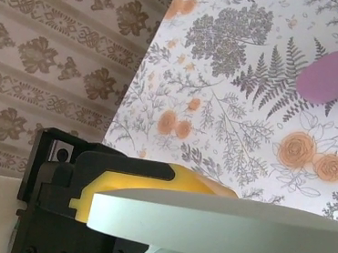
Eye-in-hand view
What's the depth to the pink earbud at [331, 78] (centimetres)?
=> The depth of the pink earbud at [331, 78] is 37.3 cm.
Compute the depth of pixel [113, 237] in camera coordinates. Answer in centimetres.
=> Pixel [113, 237] is at a depth of 15.9 cm.
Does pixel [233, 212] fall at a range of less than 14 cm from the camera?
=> yes
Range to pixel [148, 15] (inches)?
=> The distance between the lens and pixel [148, 15] is 28.5 in.
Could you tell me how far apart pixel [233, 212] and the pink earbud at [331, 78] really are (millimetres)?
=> The direct distance between pixel [233, 212] and the pink earbud at [331, 78] works out to 348 mm.
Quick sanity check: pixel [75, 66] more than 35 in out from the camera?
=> no
